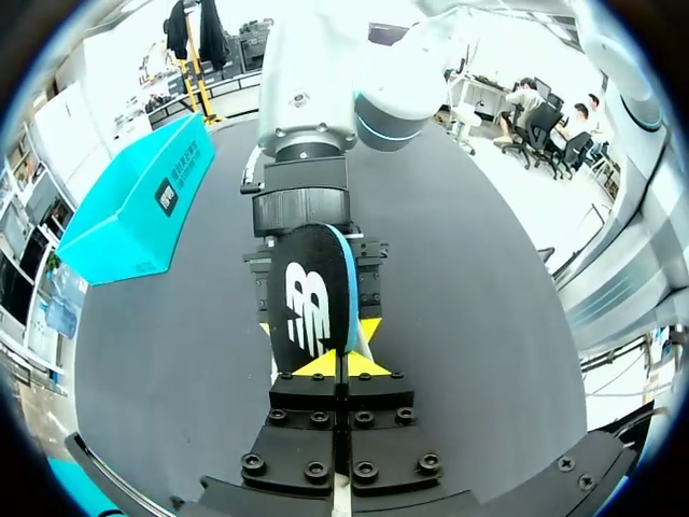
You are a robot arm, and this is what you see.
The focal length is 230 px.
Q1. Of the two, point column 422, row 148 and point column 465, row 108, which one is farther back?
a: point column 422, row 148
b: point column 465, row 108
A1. b

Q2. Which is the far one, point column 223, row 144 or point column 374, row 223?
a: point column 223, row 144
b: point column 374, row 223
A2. a

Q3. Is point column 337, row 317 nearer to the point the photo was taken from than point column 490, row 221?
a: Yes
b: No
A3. a

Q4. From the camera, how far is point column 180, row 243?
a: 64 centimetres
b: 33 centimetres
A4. b

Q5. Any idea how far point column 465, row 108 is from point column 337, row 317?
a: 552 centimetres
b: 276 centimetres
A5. b

